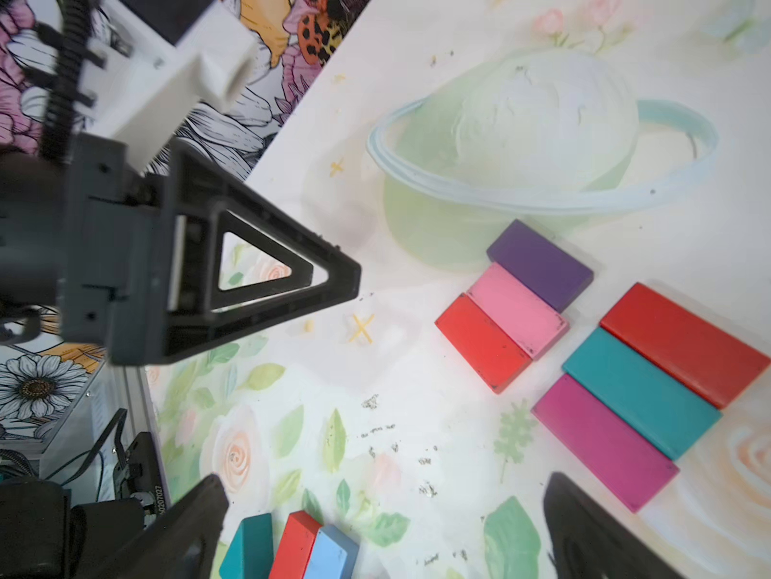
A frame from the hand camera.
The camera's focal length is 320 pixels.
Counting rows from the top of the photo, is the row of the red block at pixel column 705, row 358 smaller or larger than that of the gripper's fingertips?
Smaller.
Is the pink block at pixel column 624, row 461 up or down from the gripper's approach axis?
Down.
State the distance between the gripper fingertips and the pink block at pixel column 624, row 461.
13.6 cm.
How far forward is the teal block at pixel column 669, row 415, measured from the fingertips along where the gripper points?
5.5 cm.
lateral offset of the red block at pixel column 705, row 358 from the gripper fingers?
Right 15.3 cm.
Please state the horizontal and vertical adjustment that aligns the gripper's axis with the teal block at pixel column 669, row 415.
Right 13.6 cm, down 2.6 cm.
